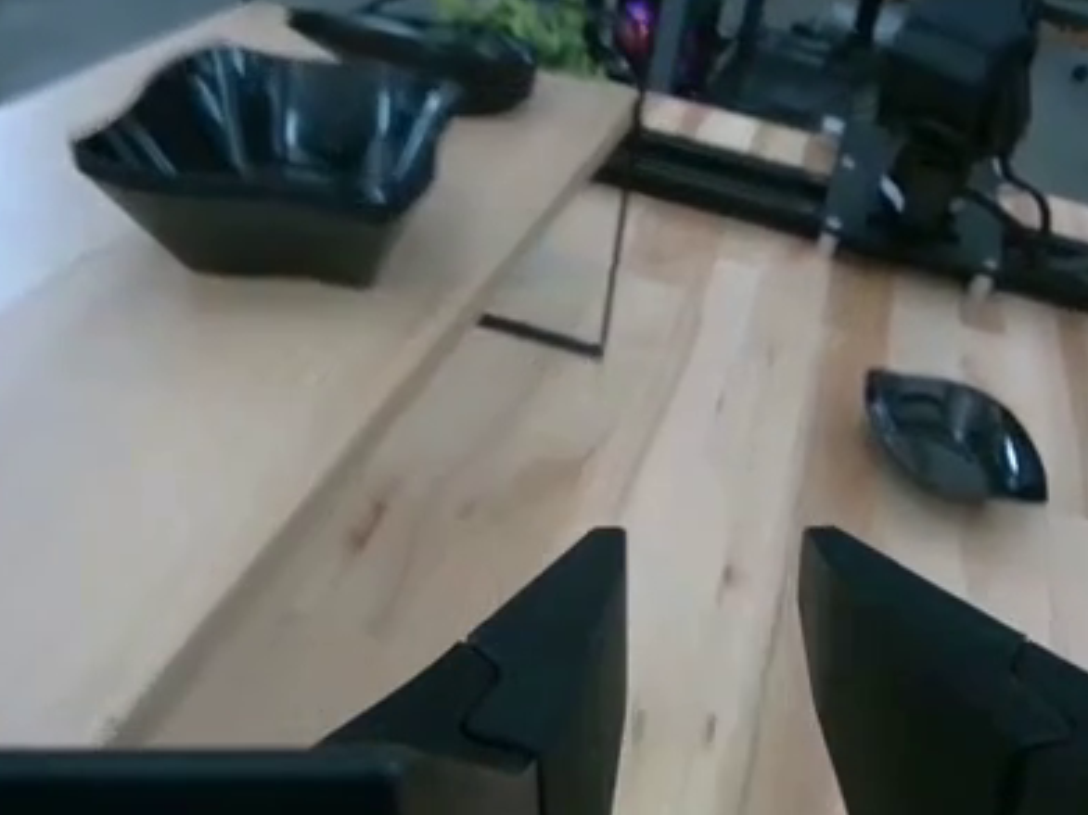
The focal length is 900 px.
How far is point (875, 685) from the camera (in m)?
0.082
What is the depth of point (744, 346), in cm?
53.2
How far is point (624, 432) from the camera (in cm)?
45.8
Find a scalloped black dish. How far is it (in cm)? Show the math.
Position in the image: (950, 432)
Opposite edges: (873, 428), (1035, 452)
Span in pixels = √((1035 − 873)² + (452 − 428)²) = 164 px
True span ≈ 8.1 cm
Distance from the camera = focal length × true span / span in pixels = 900 × 8.1 / 164 = 44.5 cm
